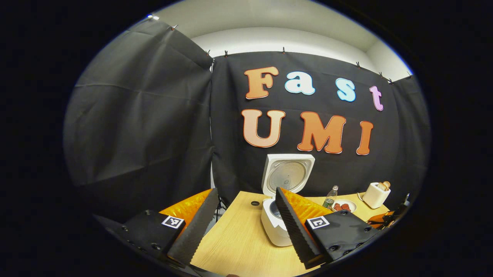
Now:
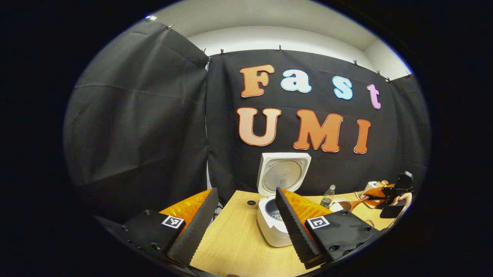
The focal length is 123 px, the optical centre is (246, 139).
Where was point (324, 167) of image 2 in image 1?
[327, 169]
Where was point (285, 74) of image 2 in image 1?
[289, 76]
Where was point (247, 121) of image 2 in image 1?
[252, 122]
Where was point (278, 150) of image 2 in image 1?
[282, 151]
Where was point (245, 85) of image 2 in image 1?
[249, 87]
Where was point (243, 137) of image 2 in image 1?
[248, 138]
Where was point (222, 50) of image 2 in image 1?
[226, 52]
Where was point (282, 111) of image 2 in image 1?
[286, 113]
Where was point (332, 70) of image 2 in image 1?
[335, 72]
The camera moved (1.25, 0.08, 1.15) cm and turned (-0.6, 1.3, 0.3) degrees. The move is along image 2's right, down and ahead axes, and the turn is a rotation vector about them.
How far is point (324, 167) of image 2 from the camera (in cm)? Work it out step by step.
In image 1: (327, 169)
Lens distortion: too large to triangulate
Depth ≈ 76.2 cm
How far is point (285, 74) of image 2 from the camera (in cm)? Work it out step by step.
In image 1: (289, 76)
Lens distortion: too large to triangulate
Depth ≈ 80.6 cm
